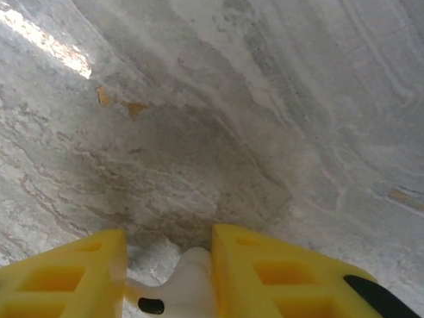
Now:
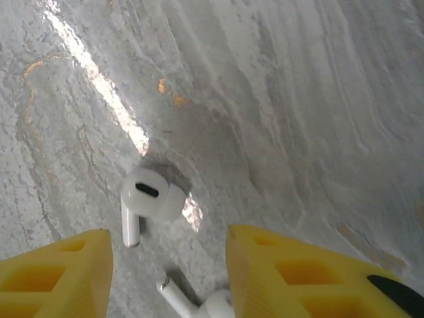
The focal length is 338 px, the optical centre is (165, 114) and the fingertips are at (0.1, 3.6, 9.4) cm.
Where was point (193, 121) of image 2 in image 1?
[164, 127]
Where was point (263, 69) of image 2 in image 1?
[236, 29]
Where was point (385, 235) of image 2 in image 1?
out of view
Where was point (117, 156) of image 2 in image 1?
[85, 197]
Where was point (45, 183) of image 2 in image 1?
[14, 251]
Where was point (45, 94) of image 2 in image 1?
out of view
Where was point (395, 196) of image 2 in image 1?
out of view
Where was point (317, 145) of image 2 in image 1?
[340, 107]
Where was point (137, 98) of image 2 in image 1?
[78, 122]
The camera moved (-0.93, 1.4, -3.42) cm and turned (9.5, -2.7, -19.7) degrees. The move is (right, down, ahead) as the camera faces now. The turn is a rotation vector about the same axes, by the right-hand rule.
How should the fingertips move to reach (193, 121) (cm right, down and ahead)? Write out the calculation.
In image 1: (164, 127)
Lens distortion: small
Without the rotation = (164, 127) rotated by (-9.5, 2.7, 19.7) degrees = (166, 185)
Shift in y = 185 - 121 = 64 px
Pixels from centre = 185 - 114 = 71 px
Depth = (focal length · move down - pixels from centre · move ahead) / shift = (338 · 1.4 - 71 · (-3.42)) / 64 = (473.2 - (-242.82)) / 64 = 716.02 / 64 = 11.2 cm
Right of the camera = (x - centre x) · depth / focal length = (193 - 165) · 11.2 / 338 = 0.9 cm
Down from the camera = (y - centre y) · depth / focal length = (121 - 114) · 11.2 / 338 = 0.2 cm
Offset = (right, down, depth) - fingertips = (0.9, 0.2, 11.2) - (0.1, 3.6, 9.4) = (0.8, -3.4, 1.8) cm
Between the fingers? no
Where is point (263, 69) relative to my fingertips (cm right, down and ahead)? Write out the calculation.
In image 1: (236, 29)
Lens distortion: small
Without the rotation = (236, 29) rotated by (-9.5, 2.7, 19.7) degrees = (266, 116)
Shift in y = 116 - 69 = 47 px
Pixels from centre = 116 - 114 = 2 px
Depth = (focal length · move down - pixels from centre · move ahead) / shift = (338 · 1.4 - 2 · (-3.42)) / 47 = (473.2 - (-6.84)) / 47 = 480.04 / 47 = 10.2 cm
Right of the camera = (x - centre x) · depth / focal length = (263 - 165) · 10.2 / 338 = 3.0 cm
Down from the camera = (y - centre y) · depth / focal length = (69 - 114) · 10.2 / 338 = -1.4 cm
Offset = (right, down, depth) - fingertips = (3.0, -1.4, 10.2) - (0.1, 3.6, 9.4) = (2.9, -5.0, 0.8) cm
Between the fingers? no
